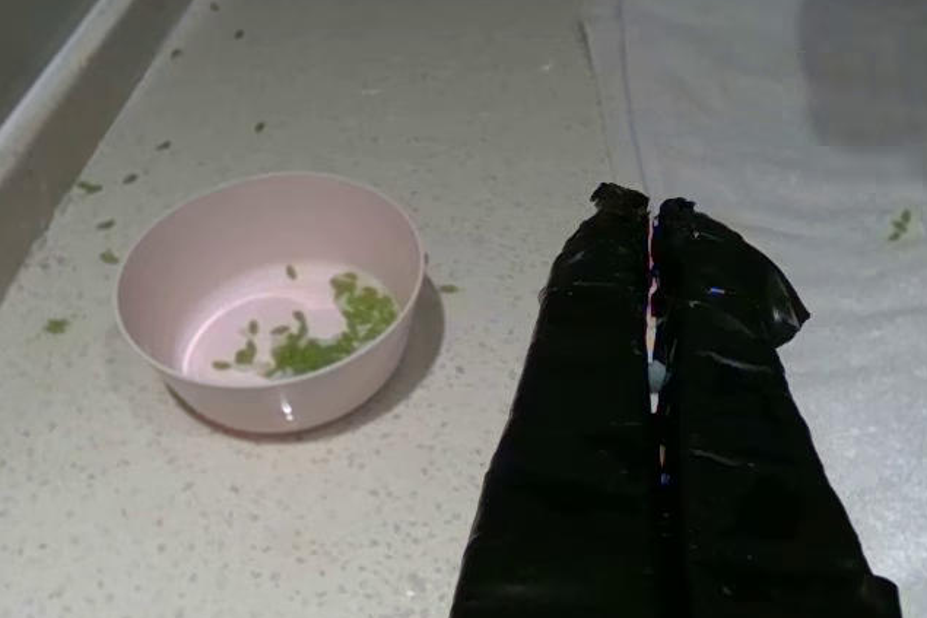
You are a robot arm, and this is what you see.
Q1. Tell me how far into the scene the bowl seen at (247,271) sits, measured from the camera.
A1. 42.2 centimetres

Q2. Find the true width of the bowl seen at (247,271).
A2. 11.7 centimetres

